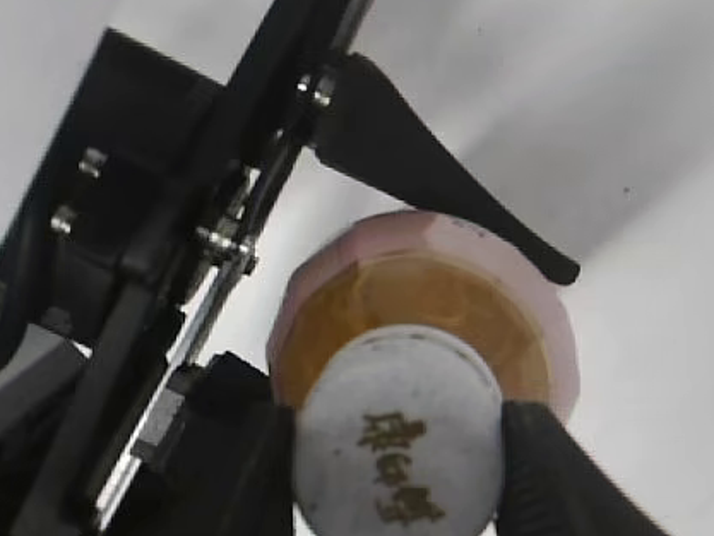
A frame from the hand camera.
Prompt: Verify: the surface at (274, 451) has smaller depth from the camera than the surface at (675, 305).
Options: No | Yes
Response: Yes

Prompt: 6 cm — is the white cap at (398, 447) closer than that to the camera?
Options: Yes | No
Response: No

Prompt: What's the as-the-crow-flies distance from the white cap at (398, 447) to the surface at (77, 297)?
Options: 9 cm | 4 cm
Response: 9 cm

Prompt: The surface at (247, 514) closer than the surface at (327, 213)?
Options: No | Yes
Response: Yes

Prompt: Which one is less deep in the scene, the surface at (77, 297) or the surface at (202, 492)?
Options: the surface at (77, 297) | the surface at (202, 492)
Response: the surface at (202, 492)

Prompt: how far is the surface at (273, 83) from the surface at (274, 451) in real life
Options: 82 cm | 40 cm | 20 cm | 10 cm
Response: 10 cm

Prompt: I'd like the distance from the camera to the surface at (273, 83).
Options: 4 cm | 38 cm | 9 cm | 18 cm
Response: 18 cm

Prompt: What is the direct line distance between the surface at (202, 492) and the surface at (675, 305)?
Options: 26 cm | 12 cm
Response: 26 cm

